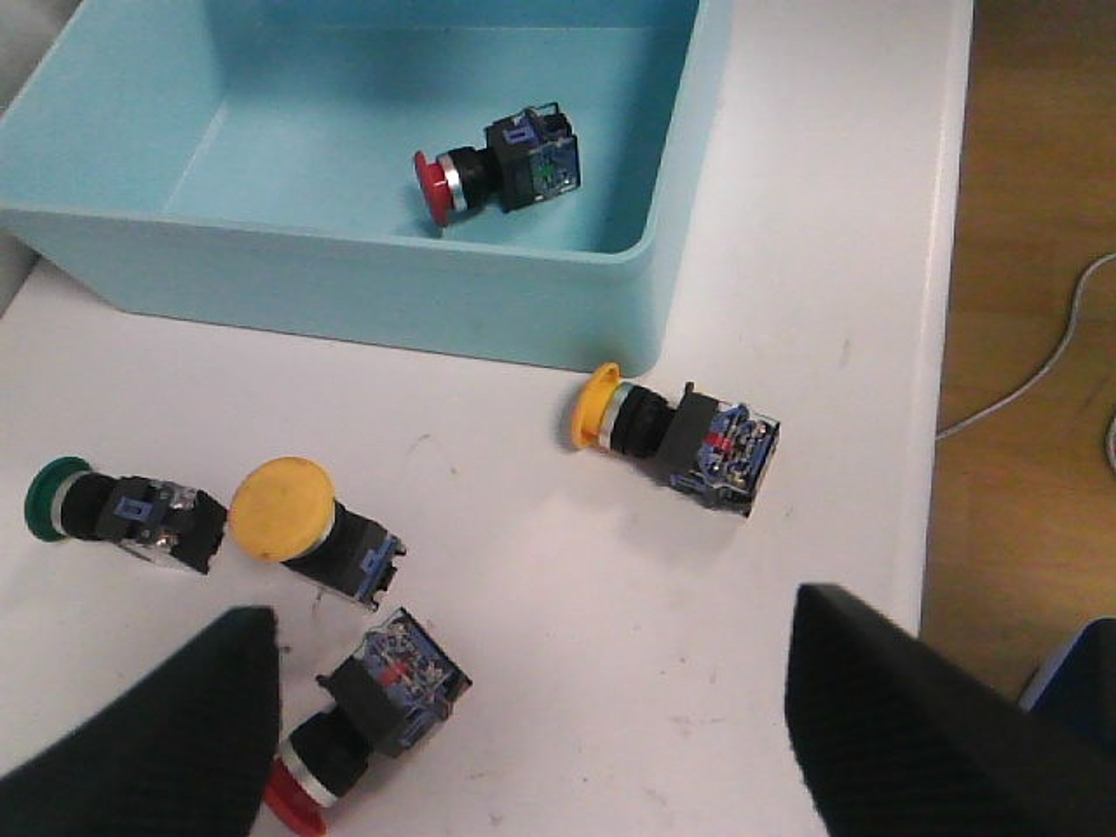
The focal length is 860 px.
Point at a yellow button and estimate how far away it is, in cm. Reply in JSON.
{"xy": [281, 513], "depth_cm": 31.6}
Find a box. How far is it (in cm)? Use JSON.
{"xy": [206, 152], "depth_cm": 49.8}
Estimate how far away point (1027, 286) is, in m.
1.165
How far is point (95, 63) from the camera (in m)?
0.421
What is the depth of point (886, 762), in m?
0.087
